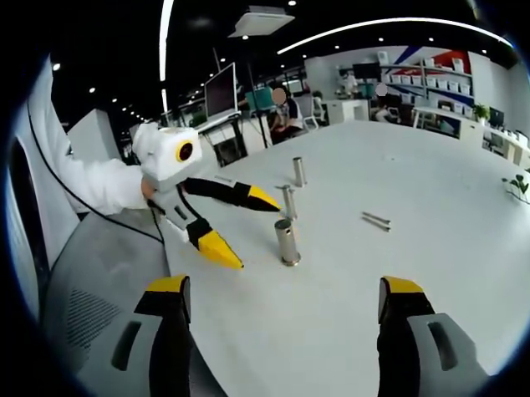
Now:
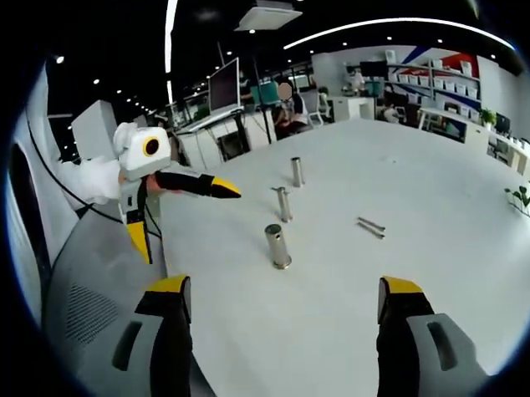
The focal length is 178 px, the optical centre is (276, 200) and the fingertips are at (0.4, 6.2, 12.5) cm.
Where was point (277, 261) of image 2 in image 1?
[286, 257]
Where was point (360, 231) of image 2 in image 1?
[365, 224]
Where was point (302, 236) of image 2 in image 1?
[309, 232]
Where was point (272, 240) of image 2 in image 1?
[282, 235]
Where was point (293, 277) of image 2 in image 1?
[300, 274]
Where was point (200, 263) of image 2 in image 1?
[205, 262]
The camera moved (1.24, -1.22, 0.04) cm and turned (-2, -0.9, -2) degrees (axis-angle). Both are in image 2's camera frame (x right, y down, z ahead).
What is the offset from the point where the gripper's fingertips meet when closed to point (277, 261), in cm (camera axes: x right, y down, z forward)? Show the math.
Match in image 1: (286, 257)
Lens distortion: small
Corrected for the turn = (286, 257) rotated by (2, 0.9, 2) degrees = (287, 251)
Disparity in x = 287 − 277 = 10 px
Pixels from centre = 287 − 276 = 11 px
Depth = (focal length × move right − pixels from centre × move ahead) ÷ disparity = (178 × 1.24 − 11 × 0.04) ÷ 10 = (220.72 − 0.44) ÷ 10 = 220.28 ÷ 10 = 22.0 cm
Right of the camera ≈ 0.2 cm
Down from the camera ≈ 7.8 cm
Offset = (right, down, depth) − fingertips = (0.2, 7.8, 22.0) − (0.4, 6.2, 12.5) = (-0.2, 1.6, 9.5) cm
Between the fingers? no
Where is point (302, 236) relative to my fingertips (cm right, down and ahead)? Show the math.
Match in image 1: (309, 232)
Lens distortion: small
Corrected for the turn = (309, 232) rotated by (2, 0.9, 2) degrees = (311, 227)
Disparity in x = 311 − 302 = 9 px, too small to triangulate
Estimated depth ≈ 26.8 cm
Right of the camera = (x − centre x) × depth ÷ focal length = (302 − 276) × 26.8 ÷ 178 = 3.9 cm
Down from the camera = (y − centre y) × depth ÷ focal length = (236 − 200) × 26.8 ÷ 178 = 5.4 cm
Offset = (right, down, depth) − fingertips = (3.9, 5.4, 26.8) − (0.4, 6.2, 12.5) = (3.5, -0.8, 14.3) cm
Between the fingers? no
